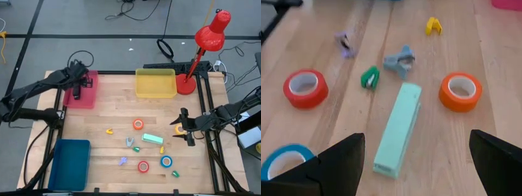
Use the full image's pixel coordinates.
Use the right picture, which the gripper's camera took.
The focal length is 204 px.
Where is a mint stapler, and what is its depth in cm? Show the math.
Position in the image: (398, 130)
Edge pixels: (384, 174), (412, 83)
Span in the image = sqrt((412 - 384)**2 + (174 - 83)**2) = 95 px
Physical span ~ 12.2 cm
Distance = focal length * physical span / span in the image = 204 * 12.2 / 95 = 26.2 cm
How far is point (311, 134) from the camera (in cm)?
28.4
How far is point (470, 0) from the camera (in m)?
0.499
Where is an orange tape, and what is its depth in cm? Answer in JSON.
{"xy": [460, 92], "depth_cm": 33.2}
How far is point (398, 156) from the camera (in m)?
0.233
